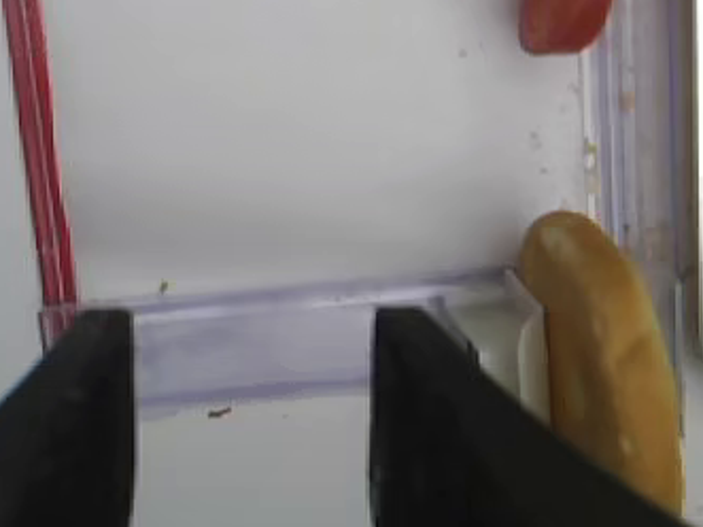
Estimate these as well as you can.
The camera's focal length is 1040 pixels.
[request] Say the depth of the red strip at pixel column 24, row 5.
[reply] ~28.5 cm
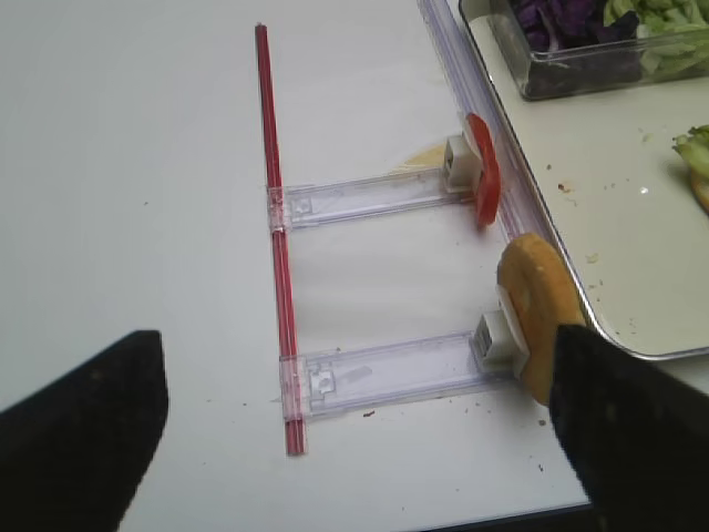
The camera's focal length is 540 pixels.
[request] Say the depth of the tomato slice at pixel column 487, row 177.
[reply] ~35.3 cm
